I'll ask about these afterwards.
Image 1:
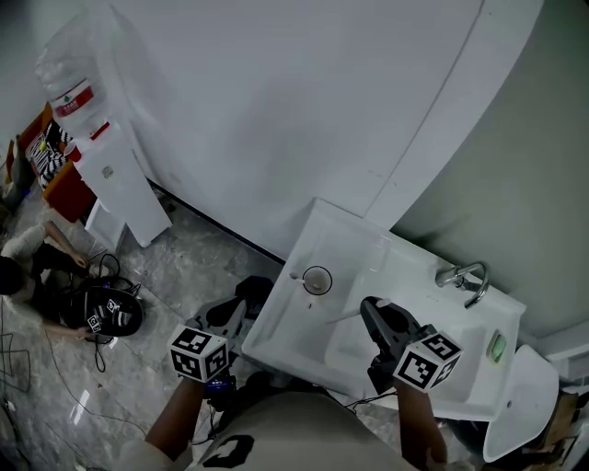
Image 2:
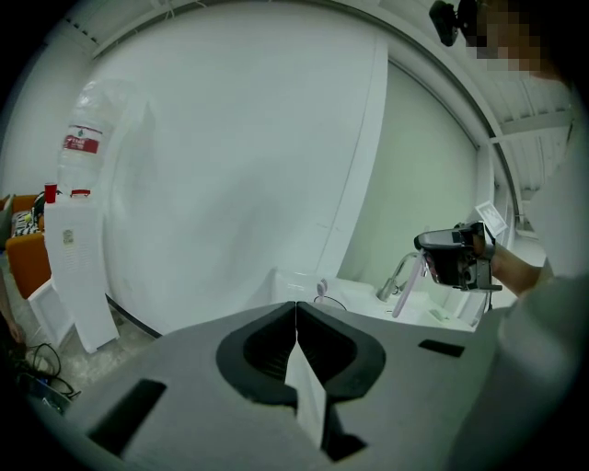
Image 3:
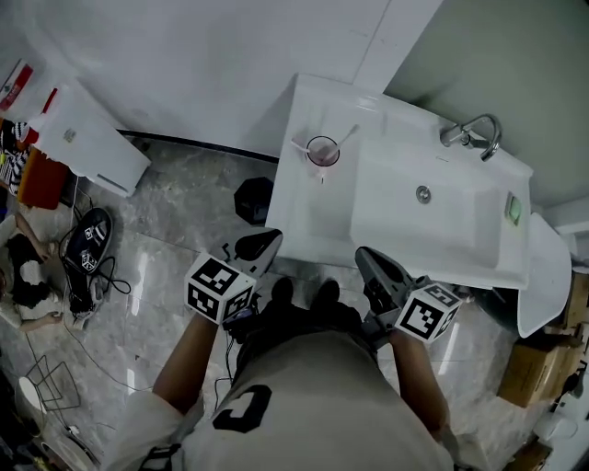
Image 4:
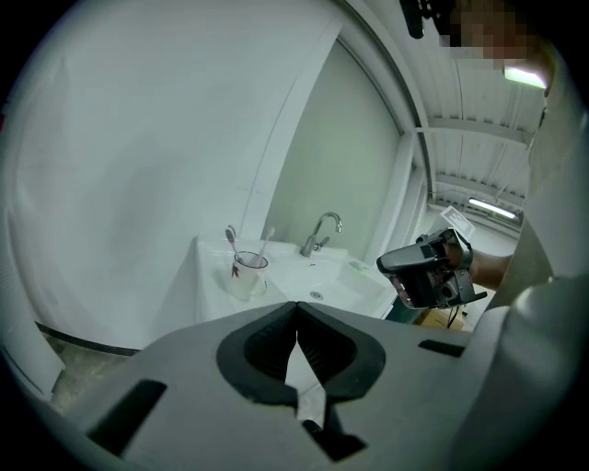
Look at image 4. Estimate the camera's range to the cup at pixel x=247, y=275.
~271 mm
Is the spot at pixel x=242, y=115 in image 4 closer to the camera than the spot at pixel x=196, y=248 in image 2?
yes
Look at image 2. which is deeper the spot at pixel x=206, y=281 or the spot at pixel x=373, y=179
the spot at pixel x=373, y=179
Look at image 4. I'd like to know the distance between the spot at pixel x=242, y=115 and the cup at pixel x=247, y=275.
~535 mm
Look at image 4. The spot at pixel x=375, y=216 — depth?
~1502 mm
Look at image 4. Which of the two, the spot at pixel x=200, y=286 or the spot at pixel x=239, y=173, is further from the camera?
the spot at pixel x=239, y=173
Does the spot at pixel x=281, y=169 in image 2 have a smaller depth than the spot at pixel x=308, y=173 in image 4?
yes
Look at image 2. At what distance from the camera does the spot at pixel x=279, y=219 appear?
~497 mm
